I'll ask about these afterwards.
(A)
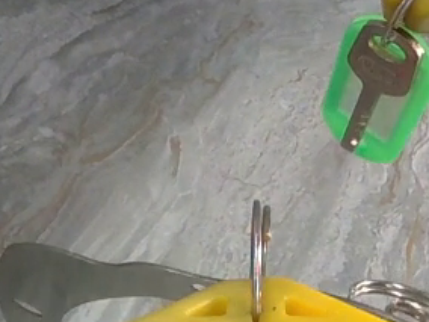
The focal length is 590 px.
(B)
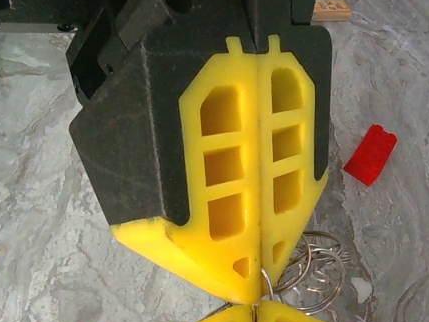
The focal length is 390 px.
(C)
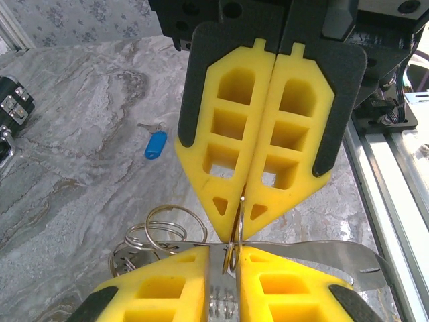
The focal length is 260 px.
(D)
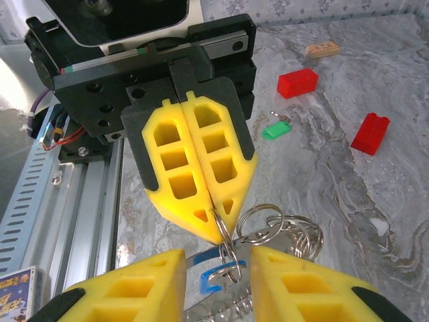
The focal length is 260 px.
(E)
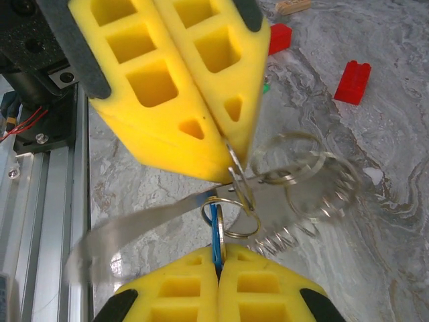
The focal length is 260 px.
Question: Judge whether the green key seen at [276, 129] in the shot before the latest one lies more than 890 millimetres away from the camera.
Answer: nope

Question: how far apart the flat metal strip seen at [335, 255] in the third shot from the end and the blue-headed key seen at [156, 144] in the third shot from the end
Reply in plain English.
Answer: About 251 millimetres, straight-line.

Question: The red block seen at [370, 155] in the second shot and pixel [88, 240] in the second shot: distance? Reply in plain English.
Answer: About 267 millimetres, straight-line.

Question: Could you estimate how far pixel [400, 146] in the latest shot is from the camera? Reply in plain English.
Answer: Maybe 293 millimetres.

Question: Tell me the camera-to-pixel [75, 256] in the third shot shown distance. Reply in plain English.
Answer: 274 millimetres.

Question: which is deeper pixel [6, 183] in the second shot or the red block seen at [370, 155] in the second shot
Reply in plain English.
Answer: The red block seen at [370, 155] in the second shot is further away.

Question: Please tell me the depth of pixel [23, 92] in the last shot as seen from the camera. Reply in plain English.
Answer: I'd say 326 millimetres.

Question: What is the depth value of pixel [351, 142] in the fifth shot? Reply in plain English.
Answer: I'd estimate 299 millimetres.

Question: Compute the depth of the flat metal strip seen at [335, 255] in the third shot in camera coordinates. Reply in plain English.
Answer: That's 238 millimetres.

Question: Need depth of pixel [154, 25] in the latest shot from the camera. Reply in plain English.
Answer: 64 millimetres or so.

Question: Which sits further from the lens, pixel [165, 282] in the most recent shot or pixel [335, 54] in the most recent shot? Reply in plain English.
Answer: The farther one is pixel [335, 54] in the most recent shot.

